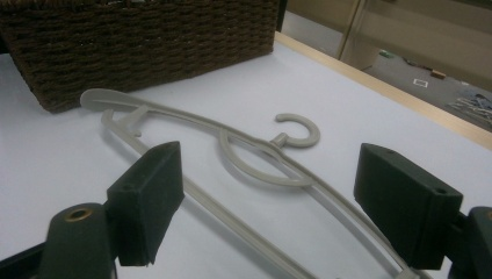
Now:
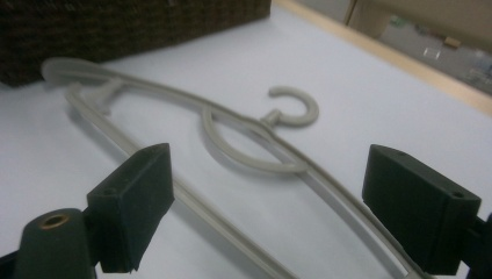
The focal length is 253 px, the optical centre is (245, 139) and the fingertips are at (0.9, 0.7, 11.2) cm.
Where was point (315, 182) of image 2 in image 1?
[320, 195]
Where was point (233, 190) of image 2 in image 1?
[249, 201]
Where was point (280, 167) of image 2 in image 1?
[288, 182]
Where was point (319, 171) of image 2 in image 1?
[323, 185]
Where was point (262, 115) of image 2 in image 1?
[271, 138]
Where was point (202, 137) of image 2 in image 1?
[219, 157]
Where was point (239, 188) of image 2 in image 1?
[254, 200]
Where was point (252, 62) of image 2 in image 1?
[259, 92]
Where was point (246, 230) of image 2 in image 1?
[262, 235]
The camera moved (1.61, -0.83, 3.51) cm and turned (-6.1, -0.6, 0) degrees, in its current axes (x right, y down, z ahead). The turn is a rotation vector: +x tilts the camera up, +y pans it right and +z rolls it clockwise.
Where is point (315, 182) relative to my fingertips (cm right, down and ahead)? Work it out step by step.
Same point in image 1: (320, 195)
Lens distortion: small
With the camera's turn undone = (320, 195) rotated by (6.1, 0.6, 0) degrees = (322, 167)
Disparity in y = 167 - 182 = -15 px
Pixels from centre = 167 - 139 = 28 px
Depth = (focal length * move down - pixels from centre * move ahead) / disparity = (253 * (-0.83) - 28 * 3.51) / (-15) = (-209.99 - 98.28) / (-15) = -308.27 / (-15) = 20.6 cm
Right of the camera = (x - centre x) * depth / focal length = (315 - 245) * 20.6 / 253 = 5.7 cm
Down from the camera = (y - centre y) * depth / focal length = (182 - 139) * 20.6 / 253 = 3.5 cm
Offset = (right, down, depth) - fingertips = (5.7, 3.5, 20.6) - (0.9, 0.7, 11.2) = (4.8, 2.8, 9.4) cm
Between the fingers? no
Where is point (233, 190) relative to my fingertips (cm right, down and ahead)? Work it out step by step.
Same point in image 1: (249, 201)
Lens distortion: small
With the camera's turn undone = (249, 201) rotated by (6.1, 0.6, 0) degrees = (252, 173)
Disparity in x = 252 - 233 = 19 px
Pixels from centre = 252 - 245 = 7 px
Depth = (focal length * move right - pixels from centre * move ahead) / disparity = (253 * 1.61 - 7 * 3.51) / 19 = (407.33 - 24.57) / 19 = 382.76 / 19 = 20.1 cm
Right of the camera = (x - centre x) * depth / focal length = (233 - 245) * 20.1 / 253 = -1.0 cm
Down from the camera = (y - centre y) * depth / focal length = (190 - 139) * 20.1 / 253 = 4.1 cm
Offset = (right, down, depth) - fingertips = (-1.0, 4.1, 20.1) - (0.9, 0.7, 11.2) = (-1.9, 3.4, 8.9) cm
Between the fingers? no
